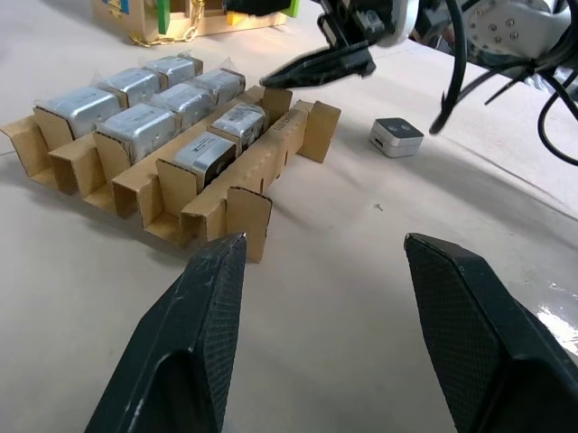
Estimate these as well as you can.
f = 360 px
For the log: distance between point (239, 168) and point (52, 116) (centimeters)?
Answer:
Approximately 11.0 centimeters.
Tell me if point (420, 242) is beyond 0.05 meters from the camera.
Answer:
yes
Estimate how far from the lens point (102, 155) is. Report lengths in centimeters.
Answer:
20.8 centimeters or so.
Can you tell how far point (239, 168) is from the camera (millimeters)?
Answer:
Looks like 223 millimeters.
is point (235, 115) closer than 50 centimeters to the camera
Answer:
yes
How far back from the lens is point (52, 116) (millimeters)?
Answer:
203 millimeters from the camera.
